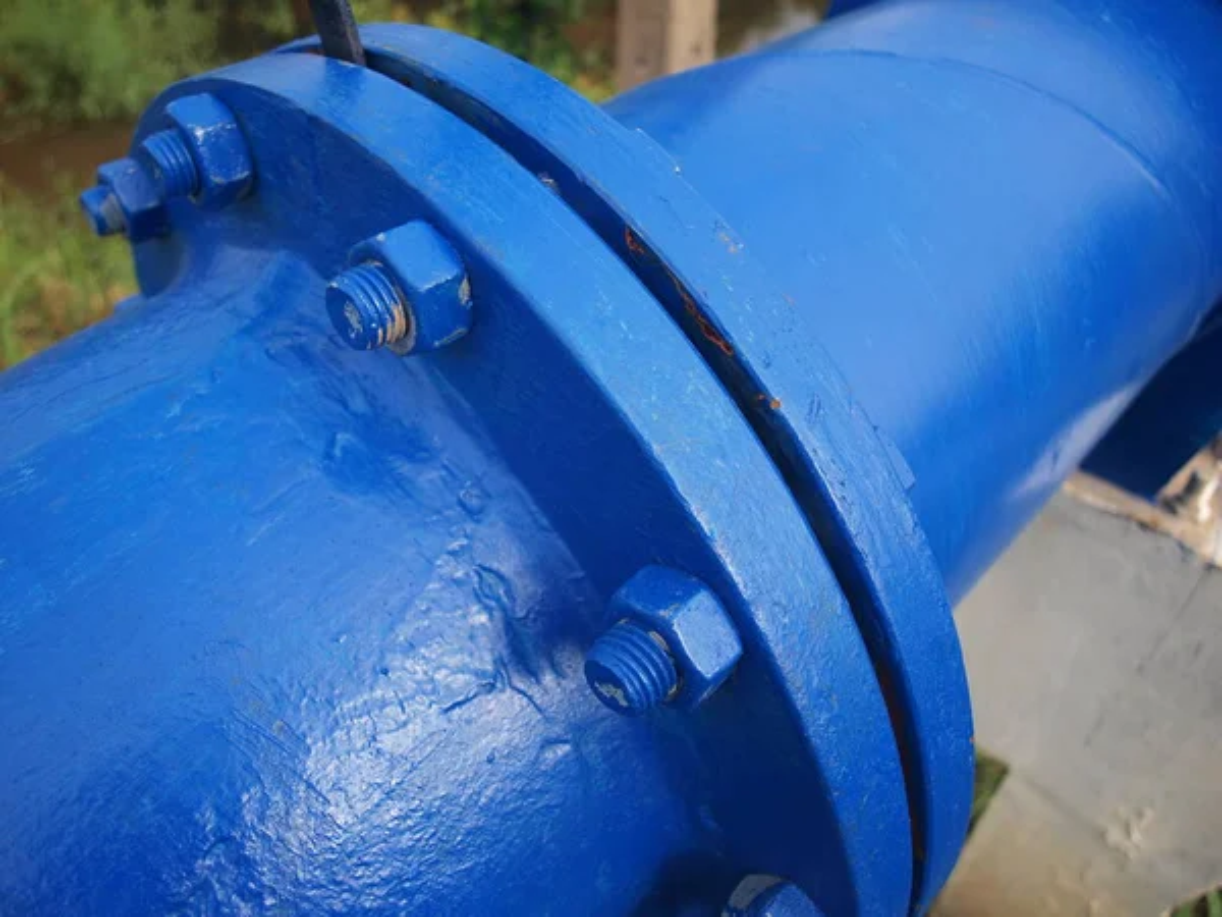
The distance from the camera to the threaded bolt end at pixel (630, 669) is 36.0 centimeters.
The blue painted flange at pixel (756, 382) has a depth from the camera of 37.8 centimeters.
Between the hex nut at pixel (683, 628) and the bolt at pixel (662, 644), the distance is 1.0 centimeters.
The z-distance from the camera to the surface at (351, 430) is 40.6 centimeters.
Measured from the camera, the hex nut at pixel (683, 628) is 35.2 centimeters away.
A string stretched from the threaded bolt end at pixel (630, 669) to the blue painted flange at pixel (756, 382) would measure 7.9 centimeters.
